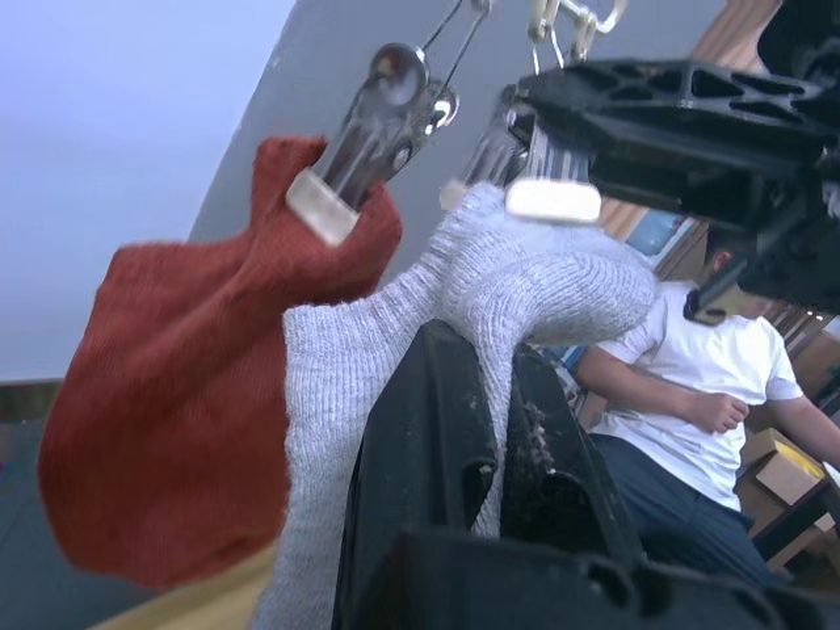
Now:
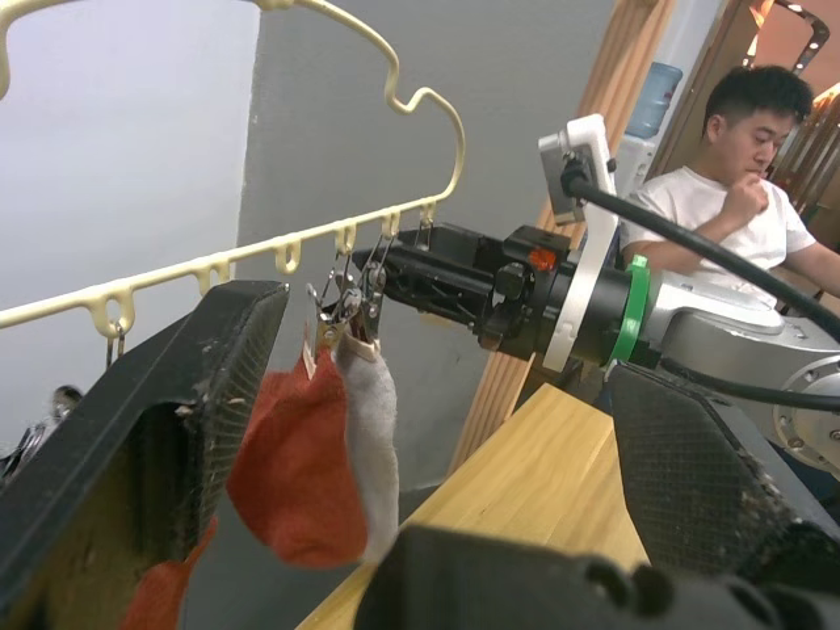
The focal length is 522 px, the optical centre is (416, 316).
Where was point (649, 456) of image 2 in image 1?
on the gripper
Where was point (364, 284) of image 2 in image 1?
moved
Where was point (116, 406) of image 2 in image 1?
on the gripper
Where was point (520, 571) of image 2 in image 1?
on the gripper
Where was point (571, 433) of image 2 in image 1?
hidden
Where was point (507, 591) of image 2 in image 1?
on the gripper
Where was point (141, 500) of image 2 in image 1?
on the gripper
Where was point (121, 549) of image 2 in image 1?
on the gripper
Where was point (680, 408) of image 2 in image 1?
on the gripper
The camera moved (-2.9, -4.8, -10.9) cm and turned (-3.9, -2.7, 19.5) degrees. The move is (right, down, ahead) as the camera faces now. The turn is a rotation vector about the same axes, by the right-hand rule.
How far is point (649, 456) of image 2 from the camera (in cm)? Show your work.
Match in image 1: it moves with the camera, so can't triangulate
Depth by eye ≈ 8.6 cm
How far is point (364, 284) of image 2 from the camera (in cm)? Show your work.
Match in image 1: it moved, so can't triangulate
Depth by eye ≈ 22.1 cm
